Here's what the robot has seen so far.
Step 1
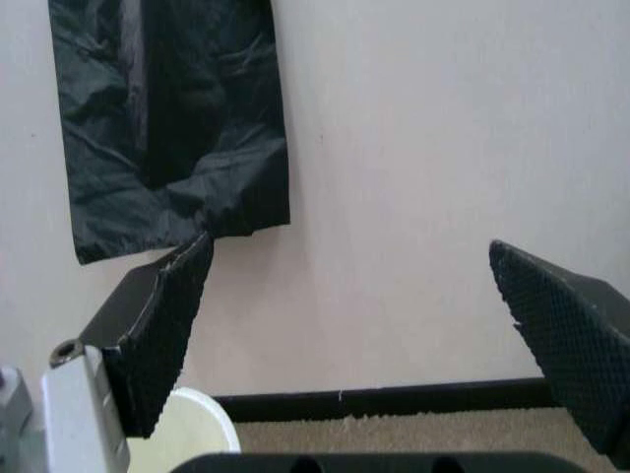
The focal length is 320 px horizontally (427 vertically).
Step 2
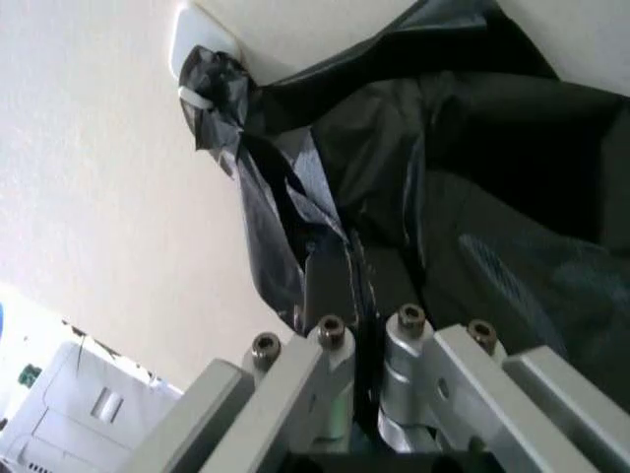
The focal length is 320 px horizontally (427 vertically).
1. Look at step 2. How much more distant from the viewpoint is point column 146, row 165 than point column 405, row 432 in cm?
23
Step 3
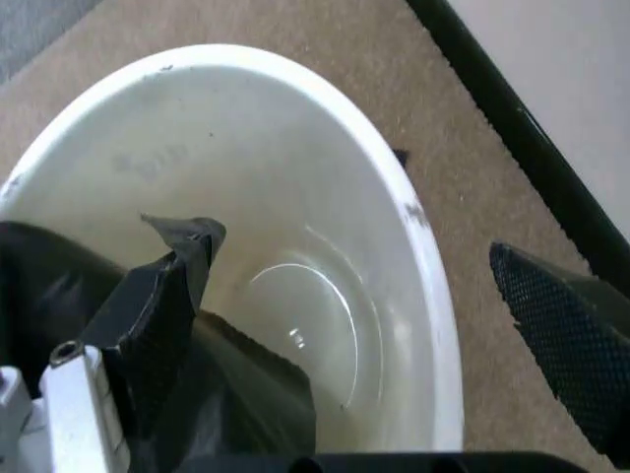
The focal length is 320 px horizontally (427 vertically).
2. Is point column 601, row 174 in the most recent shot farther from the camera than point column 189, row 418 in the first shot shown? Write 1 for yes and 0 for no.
0
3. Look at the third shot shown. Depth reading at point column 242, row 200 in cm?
27
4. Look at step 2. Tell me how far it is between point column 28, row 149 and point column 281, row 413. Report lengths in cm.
45
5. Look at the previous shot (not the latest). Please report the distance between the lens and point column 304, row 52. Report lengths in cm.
22
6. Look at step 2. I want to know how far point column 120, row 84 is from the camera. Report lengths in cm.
28
